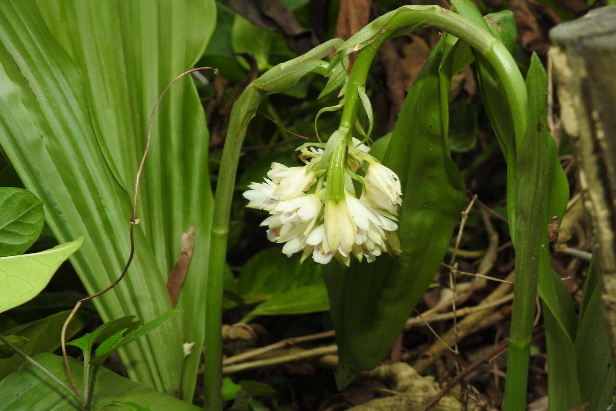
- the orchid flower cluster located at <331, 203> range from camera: 251 mm
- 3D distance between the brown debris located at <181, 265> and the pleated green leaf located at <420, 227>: 97 mm
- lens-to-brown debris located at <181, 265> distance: 332 mm
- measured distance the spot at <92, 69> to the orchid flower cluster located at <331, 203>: 124 mm
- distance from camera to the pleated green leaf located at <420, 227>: 295 mm
